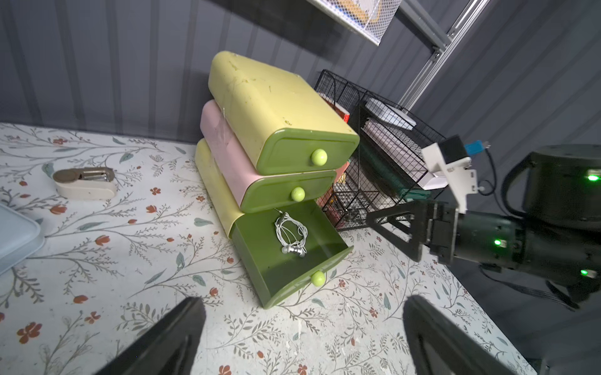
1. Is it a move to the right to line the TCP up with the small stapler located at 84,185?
nope
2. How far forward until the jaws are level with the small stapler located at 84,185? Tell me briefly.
21.3 cm along the approach axis.
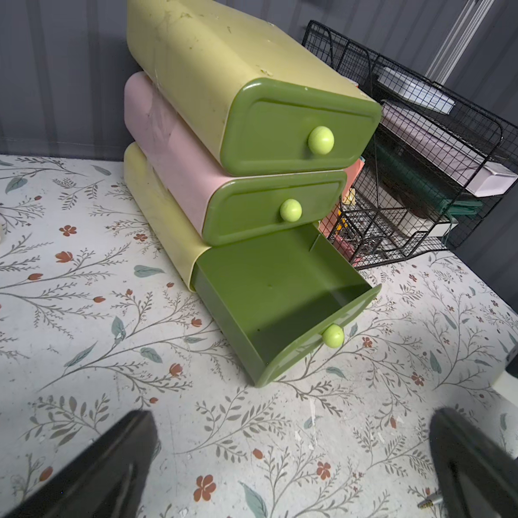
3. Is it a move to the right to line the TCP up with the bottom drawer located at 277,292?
nope
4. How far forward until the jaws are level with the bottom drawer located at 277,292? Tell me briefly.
25.4 cm along the approach axis.
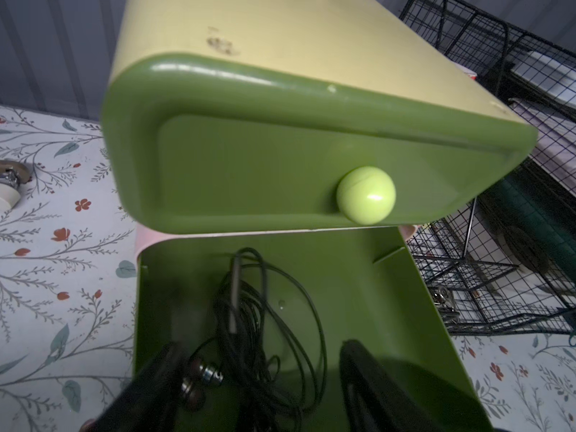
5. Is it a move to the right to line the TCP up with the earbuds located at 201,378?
nope
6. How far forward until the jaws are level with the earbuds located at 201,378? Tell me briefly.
2.3 cm along the approach axis.
